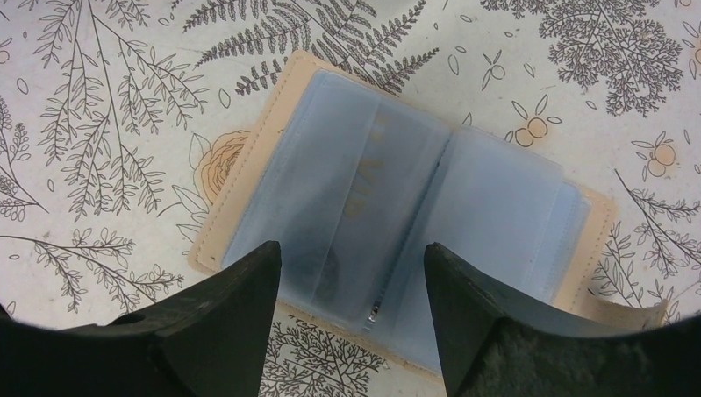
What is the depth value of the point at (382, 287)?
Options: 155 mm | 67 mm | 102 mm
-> 155 mm
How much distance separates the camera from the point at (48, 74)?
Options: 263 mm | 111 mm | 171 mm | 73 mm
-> 171 mm
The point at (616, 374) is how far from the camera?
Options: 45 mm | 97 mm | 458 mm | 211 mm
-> 45 mm
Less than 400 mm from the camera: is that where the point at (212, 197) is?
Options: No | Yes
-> Yes
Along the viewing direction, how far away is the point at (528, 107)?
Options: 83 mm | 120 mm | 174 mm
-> 174 mm
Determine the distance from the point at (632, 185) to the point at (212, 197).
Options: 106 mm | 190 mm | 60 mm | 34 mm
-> 190 mm
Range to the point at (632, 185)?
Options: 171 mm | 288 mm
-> 171 mm
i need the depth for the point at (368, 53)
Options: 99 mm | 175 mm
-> 175 mm
